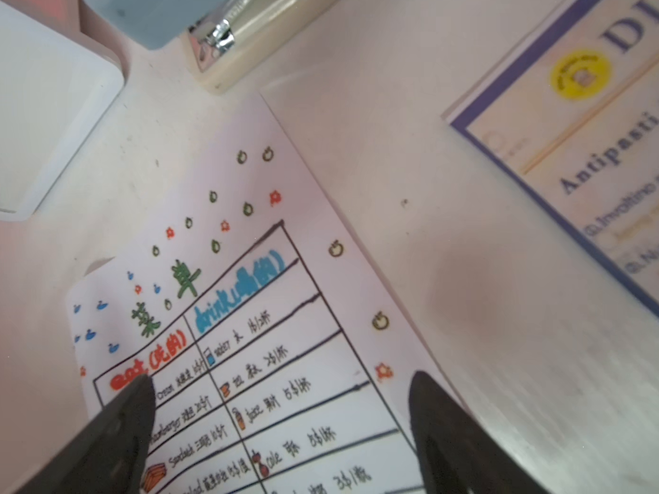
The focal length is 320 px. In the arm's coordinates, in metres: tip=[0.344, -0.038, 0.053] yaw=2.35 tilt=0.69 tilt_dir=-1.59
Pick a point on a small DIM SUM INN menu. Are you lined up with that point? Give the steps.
Small DIM SUM INN menu: pixel (610, 113)
Going straight down, the gripper lands at: (336, 343)
Gap right in the picture: about 0.081 m
Gap up in the picture: about 0.076 m
Picture right, in the arm's axes = (cos(yaw), sin(yaw)) = (cos(2.35), sin(2.35)) = (-0.703, 0.711)
Picture up, in the arm's axes = (-sin(yaw), cos(yaw)) = (-0.711, -0.703)
Move = gap right * picture right + gap up * picture up = 0.081 * (-0.703, 0.711) + 0.076 * (-0.711, -0.703) = (-0.111, 0.004) m
New position = tip + move = (0.344, -0.038) + (-0.111, 0.004) = (0.233, -0.034) m
Distance to move = sqrt((-0.111)^2 + 0.004^2) = 0.111 m
Lined up (within 0.02 m)? 0.111 >= 0.02, so no
